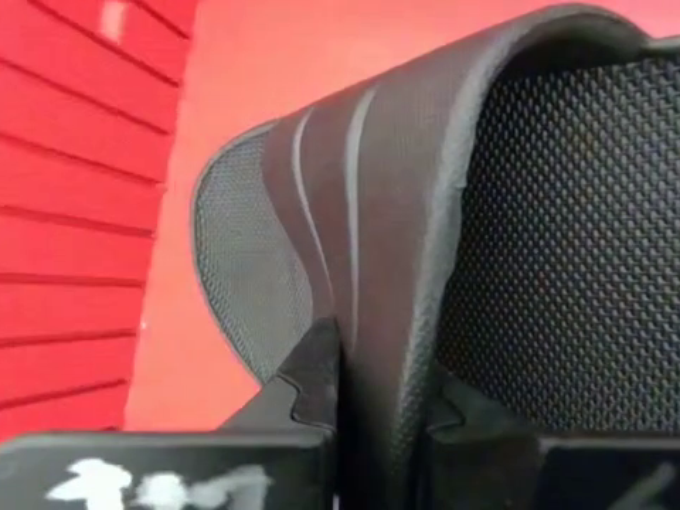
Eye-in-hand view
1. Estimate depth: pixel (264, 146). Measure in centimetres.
Approximately 14.6 cm.
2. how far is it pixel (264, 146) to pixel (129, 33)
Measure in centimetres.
Straight line: 16.9 cm.
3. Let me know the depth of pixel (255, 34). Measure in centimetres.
The camera is 27.1 cm from pixel (255, 34).
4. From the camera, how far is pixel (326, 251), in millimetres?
About 103 mm.
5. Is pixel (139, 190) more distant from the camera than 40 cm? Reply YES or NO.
NO
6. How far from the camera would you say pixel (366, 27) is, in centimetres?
I'd estimate 24.5 cm.
